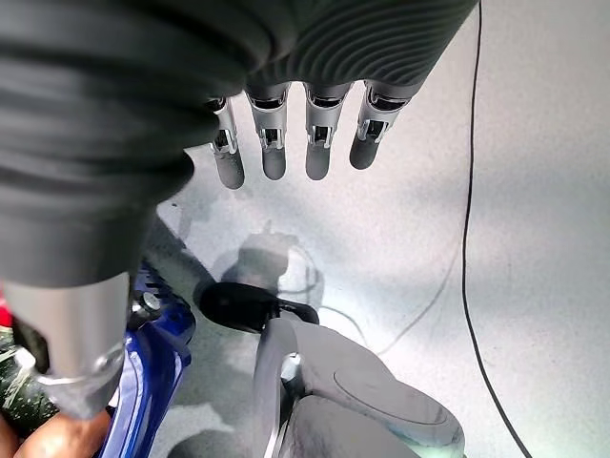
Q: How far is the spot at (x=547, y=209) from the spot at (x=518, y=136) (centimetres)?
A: 14.8 centimetres
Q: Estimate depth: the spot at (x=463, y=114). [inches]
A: 22.8 inches
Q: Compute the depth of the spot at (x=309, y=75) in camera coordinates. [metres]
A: 0.076 metres
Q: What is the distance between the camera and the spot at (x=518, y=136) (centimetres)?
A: 57.8 centimetres
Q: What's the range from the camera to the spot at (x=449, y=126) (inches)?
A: 22.7 inches
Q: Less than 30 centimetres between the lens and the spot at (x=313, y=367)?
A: Yep
